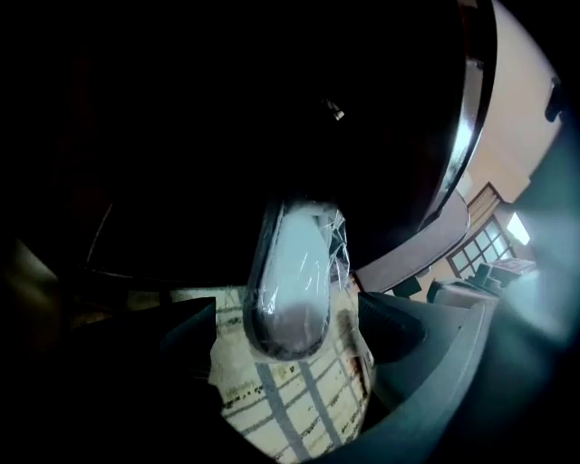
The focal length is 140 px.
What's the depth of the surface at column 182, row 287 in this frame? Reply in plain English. Roughly 16.3cm.
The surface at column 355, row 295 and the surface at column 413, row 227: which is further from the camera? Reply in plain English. The surface at column 355, row 295.
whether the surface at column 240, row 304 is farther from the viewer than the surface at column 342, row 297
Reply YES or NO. NO
